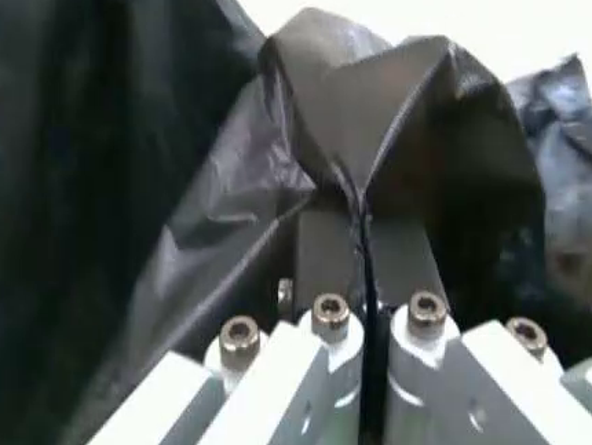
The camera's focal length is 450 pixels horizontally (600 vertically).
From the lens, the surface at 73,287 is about 0.32 m away.
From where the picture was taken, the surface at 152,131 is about 0.32 m away.
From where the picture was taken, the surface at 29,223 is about 0.29 m away.
